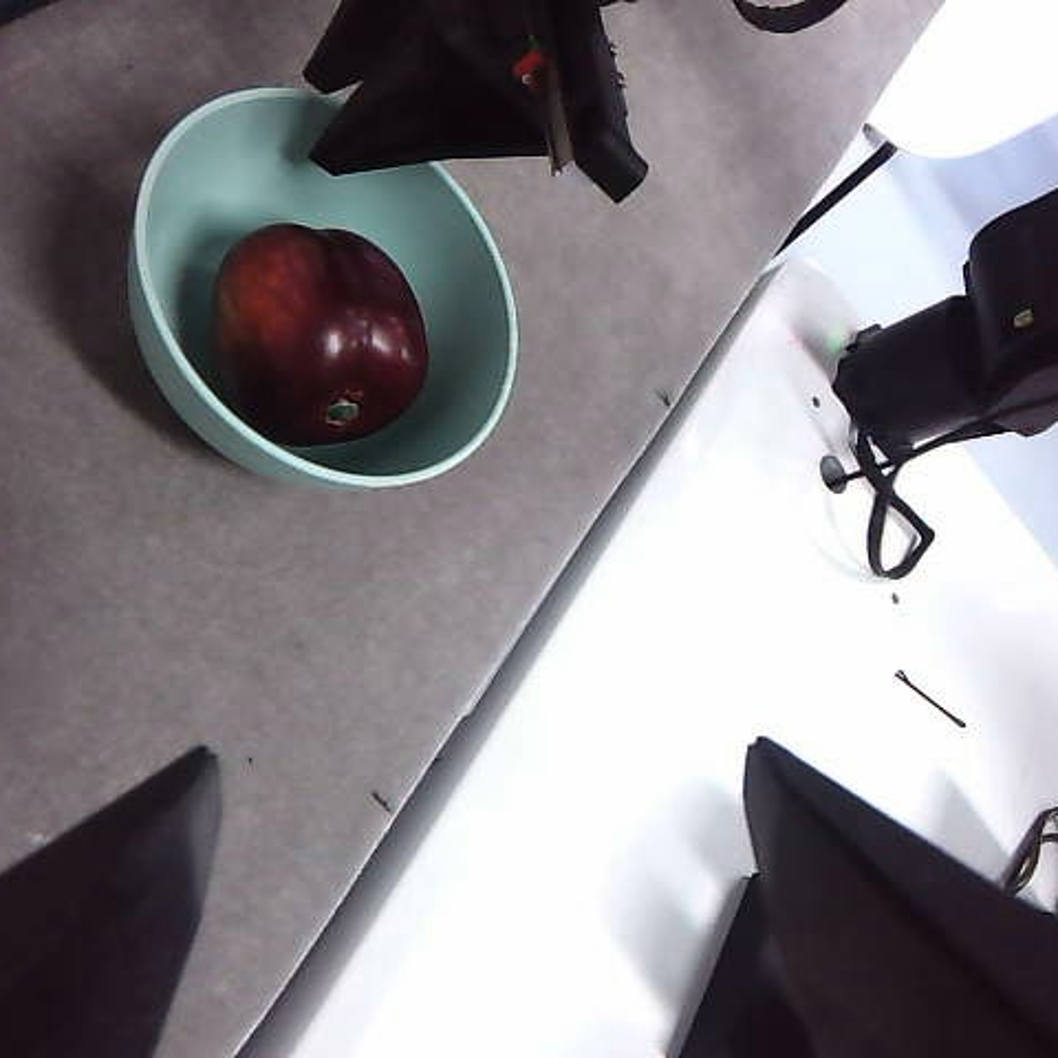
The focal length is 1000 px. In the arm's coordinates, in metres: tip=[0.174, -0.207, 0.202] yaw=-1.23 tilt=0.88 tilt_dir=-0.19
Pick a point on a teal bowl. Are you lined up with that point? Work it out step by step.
Teal bowl: at (232, 170)
Going straight down, the gripper lands at: (135, 851)
Offset right in the picture ≈ -0.004 m
Offset up in the picture ≈ 0.191 m
Picture right, in the arm's axes = (cos(yaw), sin(yaw)) = (cos(-1.23), sin(-1.23)) = (0.334, -0.942)
Picture up, in the arm's axes = (-sin(yaw), cos(yaw)) = (0.942, 0.334)
Move = offset right * picture right + offset up * picture up = -0.004 * (0.334, -0.942) + 0.191 * (0.942, 0.334) = (0.179, 0.068) m
Goal = tip + move = (0.174, -0.207) + (0.179, 0.068) = (0.353, -0.139) m
Length of the move = sqrt(0.179^2 + 0.068^2) = 0.191 m
Lined up (within 0.02 m)? 0.191 >= 0.02, so no
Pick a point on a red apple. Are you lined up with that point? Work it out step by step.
Red apple: at (320, 329)
Going straight down, the gripper lands at: (135, 851)
Offset right in the picture ≈ 0.020 m
Offset up in the picture ≈ 0.136 m
Picture right, in the arm's axes = (cos(yaw), sin(yaw)) = (cos(-1.23), sin(-1.23)) = (0.334, -0.942)
Picture up, in the arm's axes = (-sin(yaw), cos(yaw)) = (0.942, 0.334)
Move = offset right * picture right + offset up * picture up = 0.020 * (0.334, -0.942) + 0.136 * (0.942, 0.334) = (0.135, 0.027) m
Goal = tip + move = (0.174, -0.207) + (0.135, 0.027) = (0.309, -0.180) m
Length of the move = sqrt(0.135^2 + 0.027^2) = 0.138 m
Lined up (within 0.02 m)? 0.138 >= 0.02, so no
